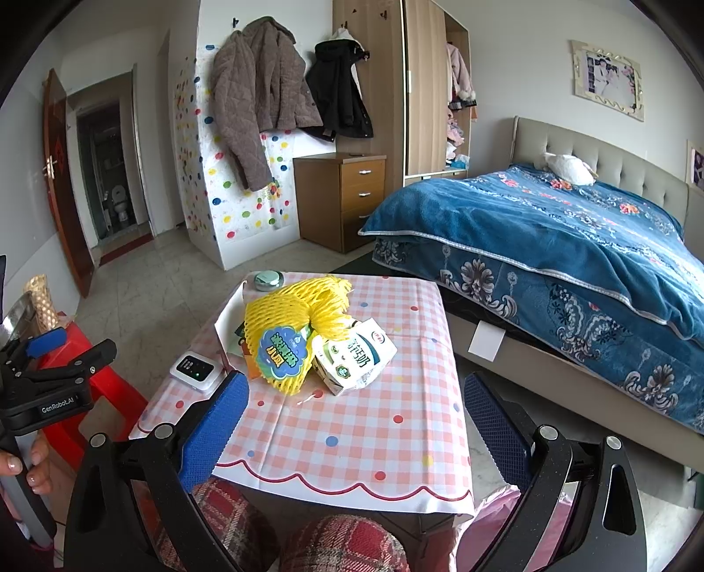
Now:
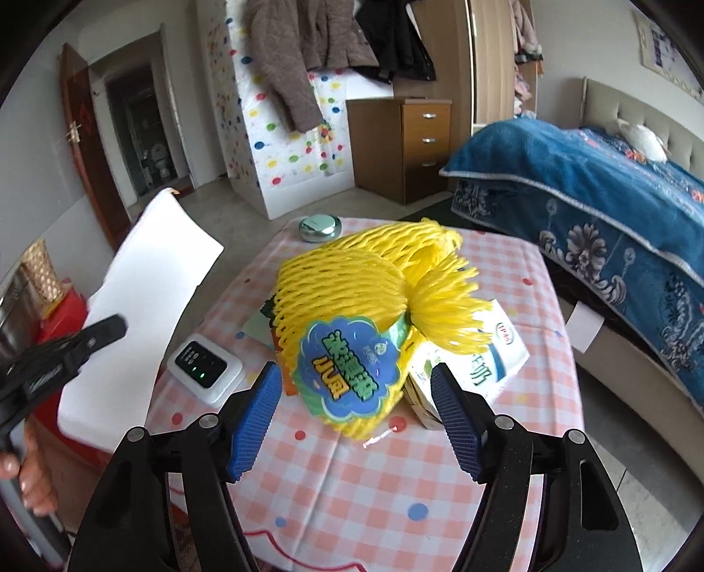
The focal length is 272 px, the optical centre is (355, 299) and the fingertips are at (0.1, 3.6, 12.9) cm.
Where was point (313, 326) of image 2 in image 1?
[265, 332]
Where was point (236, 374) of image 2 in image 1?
[219, 372]
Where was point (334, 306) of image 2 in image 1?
[276, 322]
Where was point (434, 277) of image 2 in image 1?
[322, 305]
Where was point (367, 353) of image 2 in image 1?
[291, 342]
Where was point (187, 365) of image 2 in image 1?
[186, 369]
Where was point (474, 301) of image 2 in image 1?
[338, 314]
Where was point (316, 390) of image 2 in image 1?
[268, 363]
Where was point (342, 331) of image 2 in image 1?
[279, 333]
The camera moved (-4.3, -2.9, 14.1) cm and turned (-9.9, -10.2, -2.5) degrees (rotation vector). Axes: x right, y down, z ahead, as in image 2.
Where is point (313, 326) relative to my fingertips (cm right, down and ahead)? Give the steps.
Match in image 1: (265, 332)
Lens distortion: too large to triangulate
Depth by eye ≈ 16.1 cm
Right of the camera = (x − centre x) × depth ÷ focal length = (313 − 355) × 16.1 ÷ 272 = -2.5 cm
Down from the camera = (y − centre y) × depth ÷ focal length = (326 − 299) × 16.1 ÷ 272 = 1.6 cm
From the fingertips = (right, down, depth) − fingertips = (-2.5, 1.6, 16.1) − (0.1, 3.6, 12.9) = (-2.6, -2.0, 3.2) cm
Between the fingers? no
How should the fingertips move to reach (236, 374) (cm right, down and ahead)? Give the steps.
Match in image 1: (219, 372)
Lens distortion: too large to triangulate
Depth by eye ≈ 23.3 cm
Right of the camera ≈ -11.3 cm
Down from the camera ≈ 7.1 cm
From the fingertips = (right, down, depth) − fingertips = (-11.3, 7.1, 23.3) − (0.1, 3.6, 12.9) = (-11.4, 3.5, 10.4) cm
Between the fingers? no
